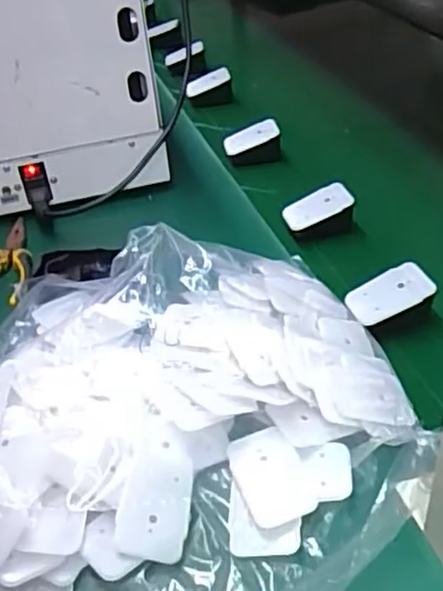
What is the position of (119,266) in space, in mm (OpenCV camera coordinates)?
(-85, -25, 538)

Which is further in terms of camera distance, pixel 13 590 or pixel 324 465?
pixel 324 465

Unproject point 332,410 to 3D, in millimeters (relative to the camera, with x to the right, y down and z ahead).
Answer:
(75, 78, 451)

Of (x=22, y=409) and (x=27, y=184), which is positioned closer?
(x=22, y=409)

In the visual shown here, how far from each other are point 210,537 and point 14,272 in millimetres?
362

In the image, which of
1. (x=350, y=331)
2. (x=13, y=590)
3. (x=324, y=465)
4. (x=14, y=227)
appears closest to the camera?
(x=13, y=590)

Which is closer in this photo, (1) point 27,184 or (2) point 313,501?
(2) point 313,501

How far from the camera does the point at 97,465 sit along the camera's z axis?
400 millimetres

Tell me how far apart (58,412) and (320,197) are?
0.361 meters

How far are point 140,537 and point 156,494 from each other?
0.026 meters

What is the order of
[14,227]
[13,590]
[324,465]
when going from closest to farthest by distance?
[13,590]
[324,465]
[14,227]

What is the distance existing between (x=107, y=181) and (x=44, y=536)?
0.425 m

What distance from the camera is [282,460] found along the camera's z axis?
0.441m

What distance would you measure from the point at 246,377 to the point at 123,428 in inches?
3.91

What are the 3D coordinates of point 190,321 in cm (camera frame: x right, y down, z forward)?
(-2.3, 1.9, 49.0)

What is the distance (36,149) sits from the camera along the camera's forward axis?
0.684m

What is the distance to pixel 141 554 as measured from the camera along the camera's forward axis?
401mm

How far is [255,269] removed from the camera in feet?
1.851

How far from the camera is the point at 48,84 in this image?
644 millimetres

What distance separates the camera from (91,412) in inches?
17.15

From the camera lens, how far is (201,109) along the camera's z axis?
963mm

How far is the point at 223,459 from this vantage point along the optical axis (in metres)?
0.456

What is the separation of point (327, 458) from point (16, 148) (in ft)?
1.506
